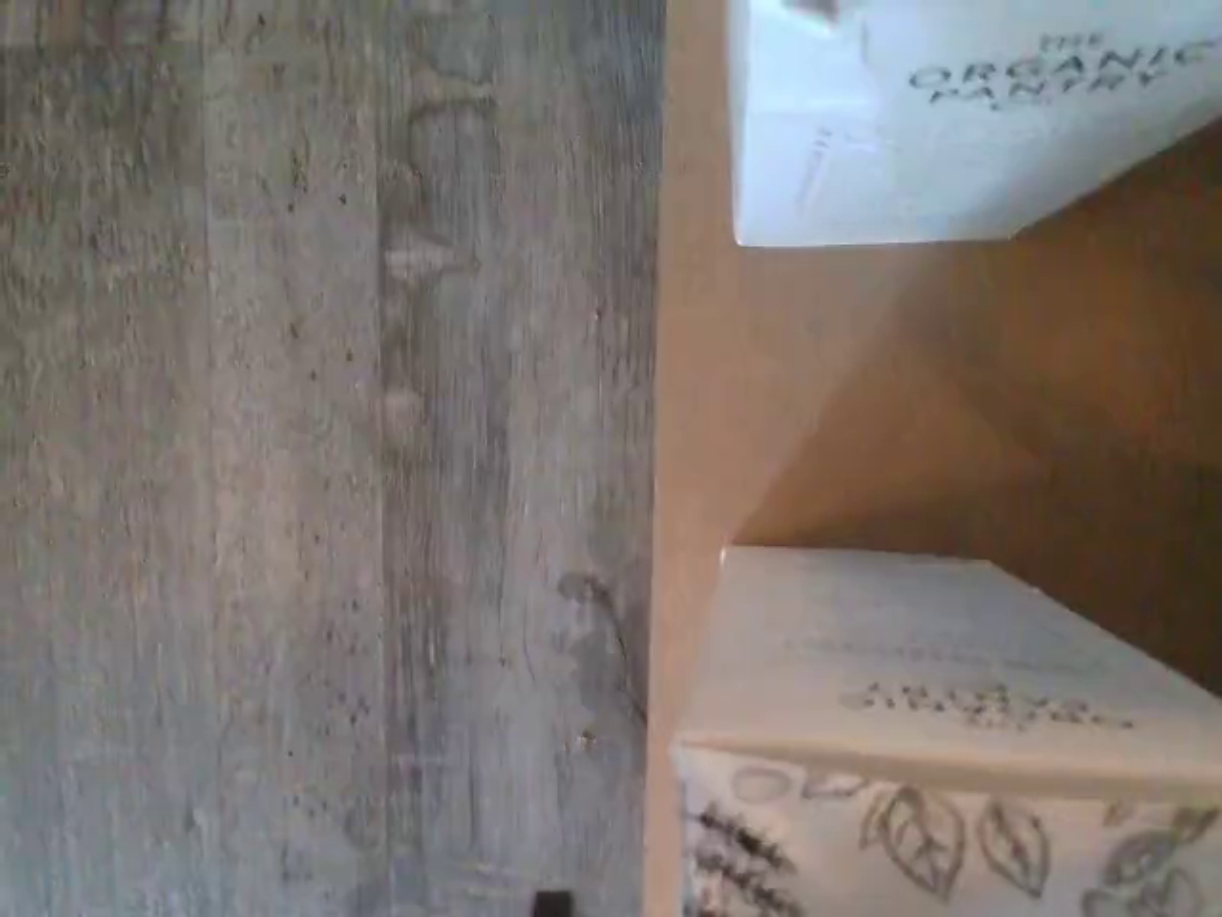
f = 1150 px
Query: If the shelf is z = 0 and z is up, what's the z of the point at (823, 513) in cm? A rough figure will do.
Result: 0
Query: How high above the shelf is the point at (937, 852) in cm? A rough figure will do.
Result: 19
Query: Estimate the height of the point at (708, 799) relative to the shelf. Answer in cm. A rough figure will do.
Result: 19
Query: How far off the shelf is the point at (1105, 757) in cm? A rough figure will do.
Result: 18
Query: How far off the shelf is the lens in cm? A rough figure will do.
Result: 29
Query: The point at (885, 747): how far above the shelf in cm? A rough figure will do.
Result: 18
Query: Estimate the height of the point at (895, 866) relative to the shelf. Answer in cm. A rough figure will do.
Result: 19
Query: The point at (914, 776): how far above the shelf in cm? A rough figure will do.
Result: 19
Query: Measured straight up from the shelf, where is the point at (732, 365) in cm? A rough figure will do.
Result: 0
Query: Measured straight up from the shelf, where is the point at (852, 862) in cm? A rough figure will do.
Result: 19
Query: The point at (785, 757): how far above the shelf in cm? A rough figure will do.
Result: 19
